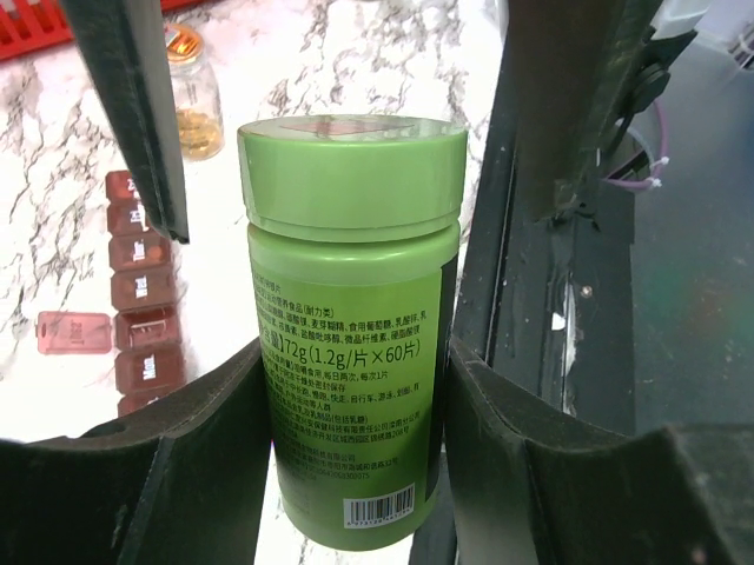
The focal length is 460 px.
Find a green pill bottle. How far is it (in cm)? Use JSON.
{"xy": [351, 197], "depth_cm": 8.1}
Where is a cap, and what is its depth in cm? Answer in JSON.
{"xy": [323, 177], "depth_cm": 8.0}
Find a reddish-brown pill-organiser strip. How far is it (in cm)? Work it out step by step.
Pixel: (64, 332)
Endpoints: (74, 313), (74, 353)
Apparent span = 353 - 313 = 40 px
Physical span ≈ 2.5 cm
Distance from the camera = focal length * physical span / apparent span = 460 * 2.5 / 40 = 28.8 cm
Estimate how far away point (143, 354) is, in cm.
29.1
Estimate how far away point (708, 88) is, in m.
0.58
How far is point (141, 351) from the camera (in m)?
0.29
